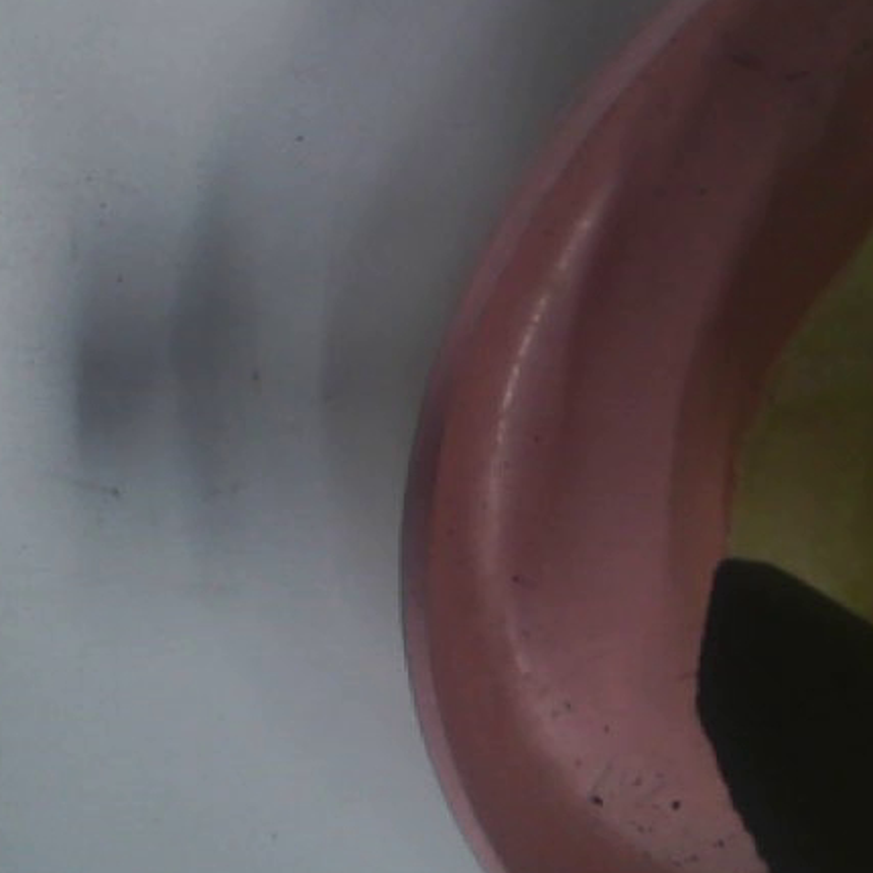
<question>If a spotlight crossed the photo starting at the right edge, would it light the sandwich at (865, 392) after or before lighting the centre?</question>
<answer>Before.</answer>
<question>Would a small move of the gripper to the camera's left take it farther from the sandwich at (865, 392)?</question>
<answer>Yes.</answer>
